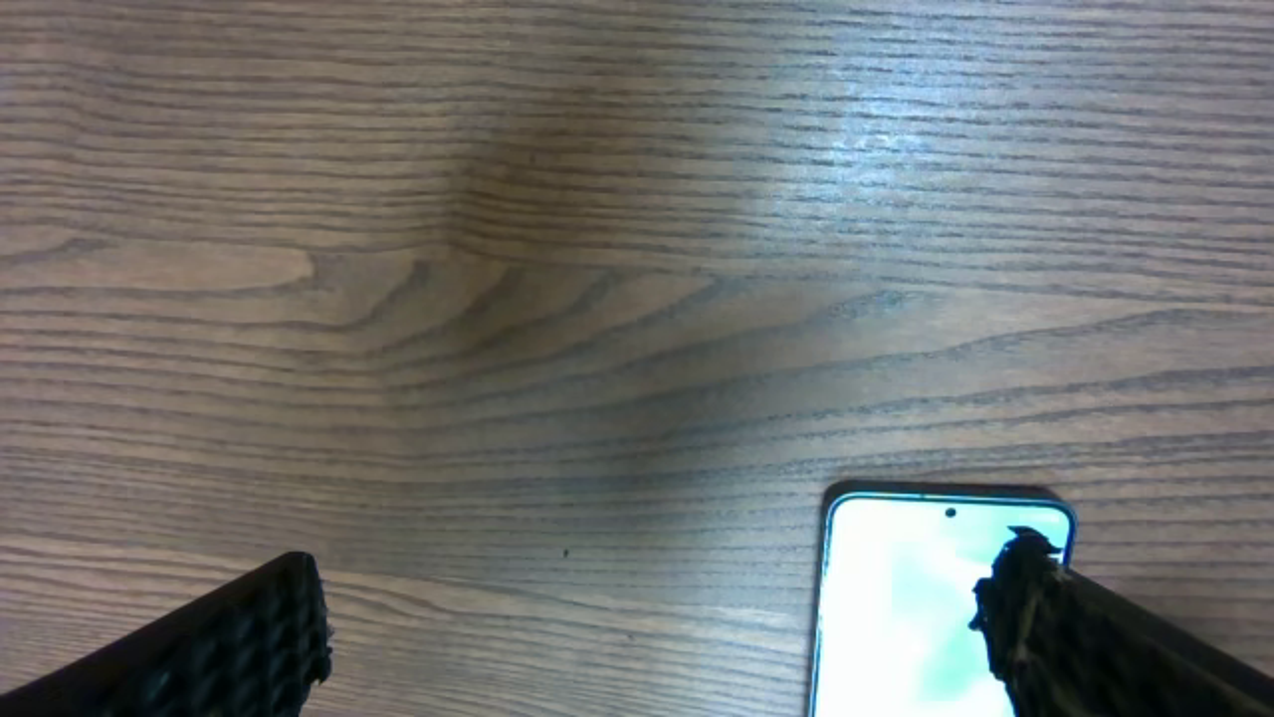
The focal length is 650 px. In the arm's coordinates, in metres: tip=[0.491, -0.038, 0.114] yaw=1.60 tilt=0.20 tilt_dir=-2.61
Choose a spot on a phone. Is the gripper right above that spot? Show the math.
Phone: at (912, 536)
Going straight down, the gripper lands at: (673, 364)
Offset right in the picture ≈ 0.079 m
Offset up in the picture ≈ -0.055 m
Picture right, in the arm's axes = (cos(yaw), sin(yaw)) = (cos(1.60), sin(1.60)) = (-0.029, 1.000)
Picture up, in the arm's axes = (-sin(yaw), cos(yaw)) = (-1.000, -0.029)
Move = offset right × picture right + offset up × picture up = 0.079 × (-0.029, 1.000) + (-0.055) × (-1.000, -0.029) = (0.053, 0.081) m
Goal = tip + move = (0.491, -0.038) + (0.053, 0.081) = (0.544, 0.043) m
Distance to move = √(0.053² + 0.081²) = 0.097 m
Lined up (within 0.02 m)? 0.097 ≥ 0.02, so no
